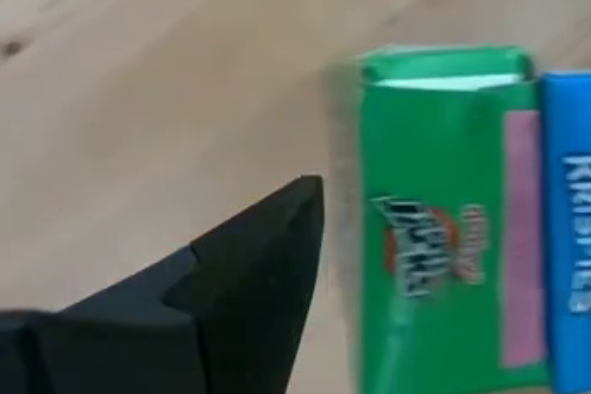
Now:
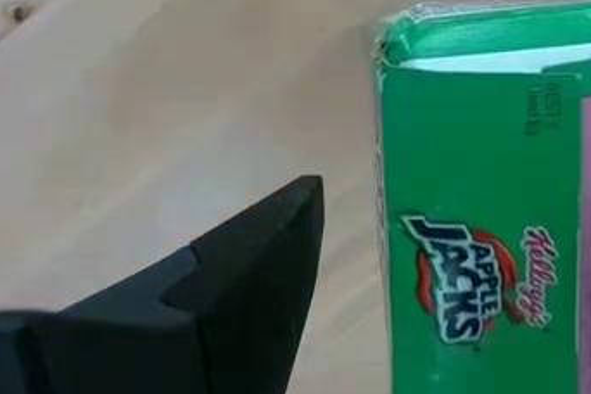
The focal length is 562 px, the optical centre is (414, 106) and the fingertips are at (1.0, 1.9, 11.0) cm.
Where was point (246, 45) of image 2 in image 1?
[220, 82]
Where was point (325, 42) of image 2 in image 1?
[291, 80]
